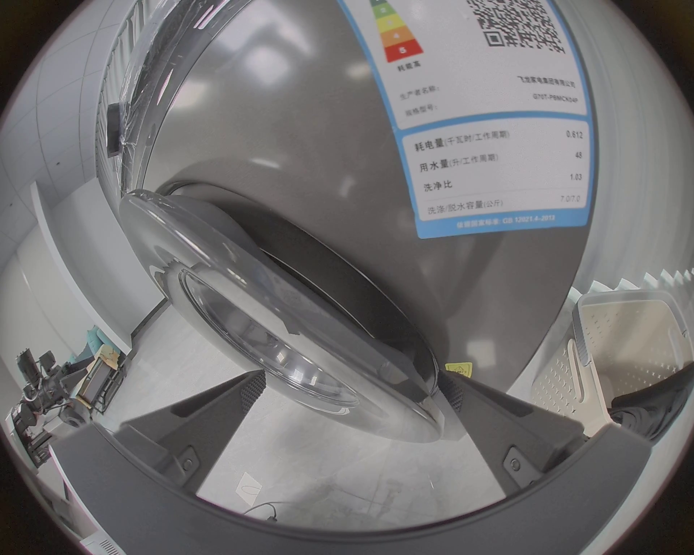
| the spot at pixel (270, 365) camera depth | 0.360 meters. |
| distance camera to the spot at pixel (205, 169) | 0.082 meters. |
| farther of the spot at pixel (215, 356) and the spot at pixel (381, 235) | The spot at pixel (215, 356). |
| depth reading for the spot at pixel (319, 253) | 0.094 meters. |
| the spot at pixel (184, 180) z-depth | 0.096 meters. |
